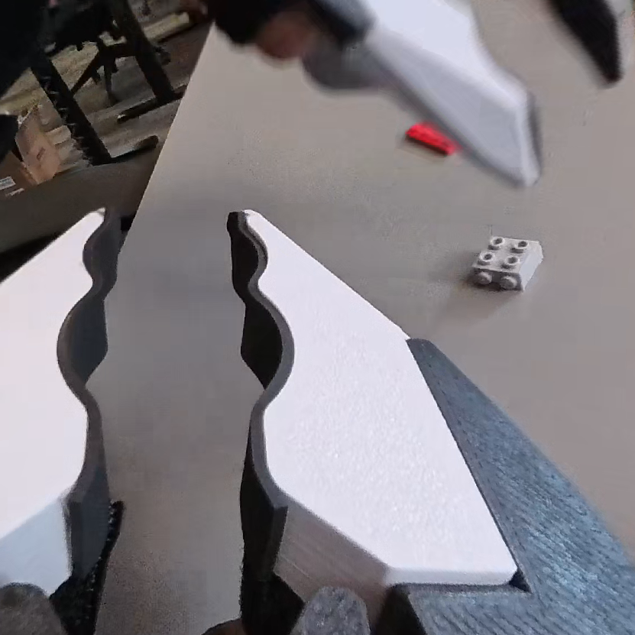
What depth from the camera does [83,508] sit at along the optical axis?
6.9cm

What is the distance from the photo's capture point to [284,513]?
73 millimetres

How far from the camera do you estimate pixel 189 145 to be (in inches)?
15.97

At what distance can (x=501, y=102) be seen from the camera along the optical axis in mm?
162

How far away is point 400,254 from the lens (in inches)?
10.23

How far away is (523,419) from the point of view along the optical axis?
19.4cm

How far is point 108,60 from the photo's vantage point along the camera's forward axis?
10.551ft

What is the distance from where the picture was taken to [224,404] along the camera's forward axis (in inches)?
9.12

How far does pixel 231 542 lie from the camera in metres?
0.193
